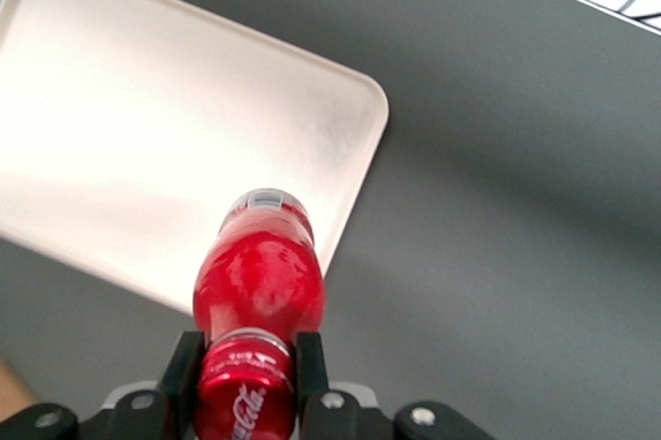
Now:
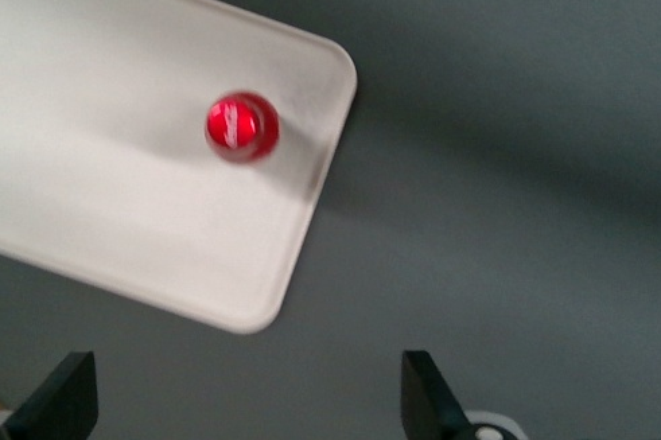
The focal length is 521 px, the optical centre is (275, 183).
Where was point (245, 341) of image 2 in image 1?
hidden
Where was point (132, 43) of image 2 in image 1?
[184, 69]
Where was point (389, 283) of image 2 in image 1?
[410, 304]
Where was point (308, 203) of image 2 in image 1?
[337, 225]
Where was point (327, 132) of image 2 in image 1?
[359, 159]
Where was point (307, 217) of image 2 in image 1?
[336, 238]
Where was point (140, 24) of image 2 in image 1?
[192, 52]
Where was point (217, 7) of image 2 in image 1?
[263, 40]
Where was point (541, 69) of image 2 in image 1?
[559, 111]
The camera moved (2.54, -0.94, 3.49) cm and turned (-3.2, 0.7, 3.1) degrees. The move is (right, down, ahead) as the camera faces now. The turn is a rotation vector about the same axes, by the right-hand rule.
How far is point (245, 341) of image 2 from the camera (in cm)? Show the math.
In image 1: hidden, so can't triangulate
Depth ≈ 47.3 cm
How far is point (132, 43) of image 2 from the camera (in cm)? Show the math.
In image 1: (184, 69)
Lens distortion: small
With the camera's turn undone = (184, 69) rotated by (3.2, -0.7, -3.1) degrees = (169, 43)
Parallax in x = 169 - 132 = 37 px
Pixels from centre = 169 - 275 = -106 px
Depth = (focal length · move right - pixels from centre · move ahead) / parallax = (521 · 2.54 - (-106) · 3.49) / 37 = (1323.34 - (-369.94)) / 37 = 1693.28 / 37 = 45.8 cm
